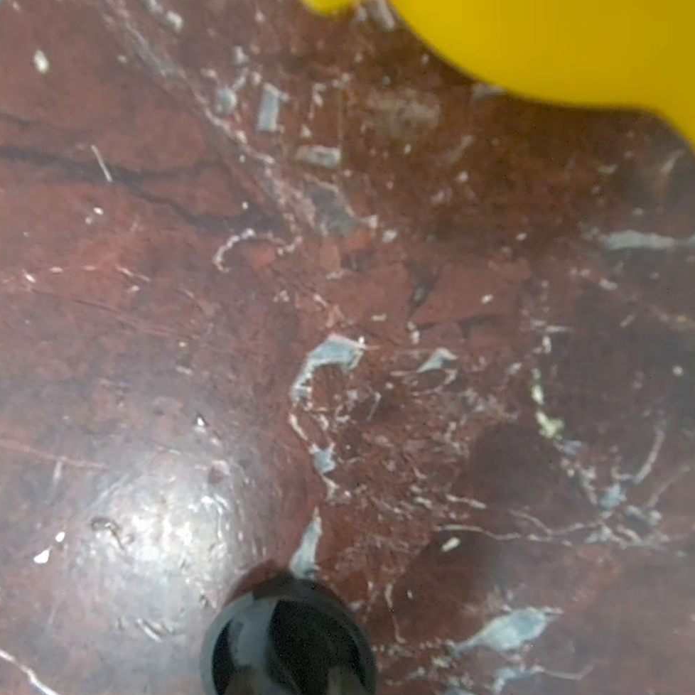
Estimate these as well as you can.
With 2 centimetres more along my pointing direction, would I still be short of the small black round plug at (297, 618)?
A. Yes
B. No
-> B.
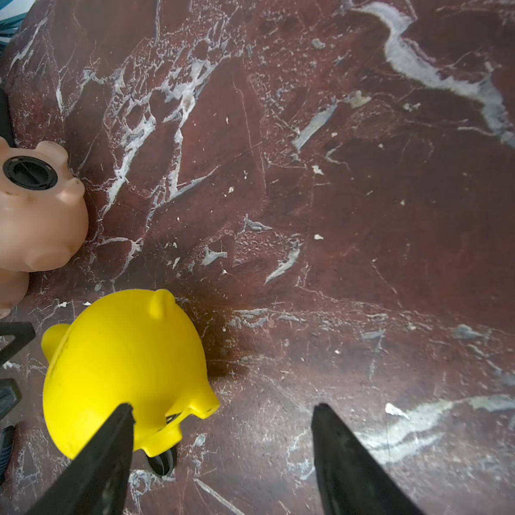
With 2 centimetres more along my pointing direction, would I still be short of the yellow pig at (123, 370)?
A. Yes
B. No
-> A.
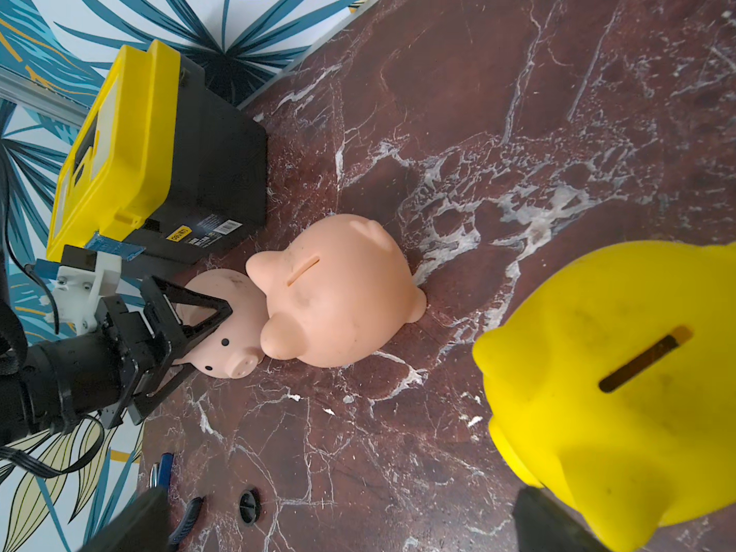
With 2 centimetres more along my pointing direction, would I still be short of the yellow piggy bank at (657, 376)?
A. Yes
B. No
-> A.
